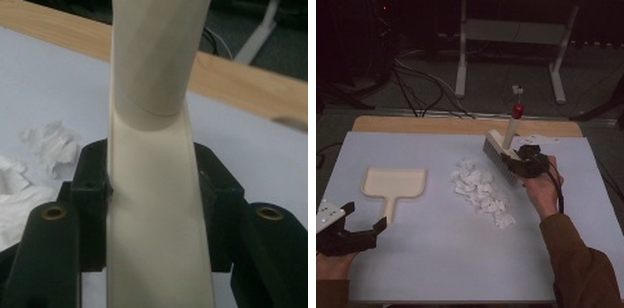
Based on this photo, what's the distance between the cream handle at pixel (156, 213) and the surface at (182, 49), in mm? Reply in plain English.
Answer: Straight line: 42 millimeters.
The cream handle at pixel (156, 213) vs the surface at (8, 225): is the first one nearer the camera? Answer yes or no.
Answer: Yes.
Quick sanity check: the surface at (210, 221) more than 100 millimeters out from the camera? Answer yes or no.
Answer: No.
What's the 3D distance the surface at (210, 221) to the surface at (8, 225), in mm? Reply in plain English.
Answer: ~167 millimeters
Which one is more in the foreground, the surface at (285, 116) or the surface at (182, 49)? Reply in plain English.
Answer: Looks like the surface at (182, 49).
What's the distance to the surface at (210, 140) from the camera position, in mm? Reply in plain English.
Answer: 259 millimeters.
